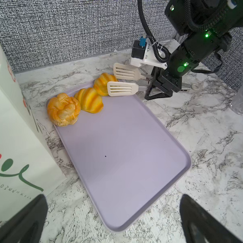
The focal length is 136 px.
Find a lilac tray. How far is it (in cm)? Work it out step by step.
Location: (122, 157)
Edges: (81, 182), (169, 132)
Apparent size = √((169 − 81)² + (182 − 132)²) = 101 px
Physical size ≈ 27.0 cm
Distance = focal length × physical size / apparent size = 136 × 27.0 / 101 = 36.4 cm
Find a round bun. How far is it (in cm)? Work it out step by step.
Location: (63, 109)
Edges: (47, 105), (78, 115)
Apparent size = √((78 − 47)² + (115 − 105)²) = 33 px
Physical size ≈ 8.4 cm
Distance = focal length × physical size / apparent size = 136 × 8.4 / 33 = 34.6 cm
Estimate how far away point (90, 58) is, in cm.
53.8
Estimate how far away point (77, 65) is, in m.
0.506
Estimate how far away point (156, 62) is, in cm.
33.0
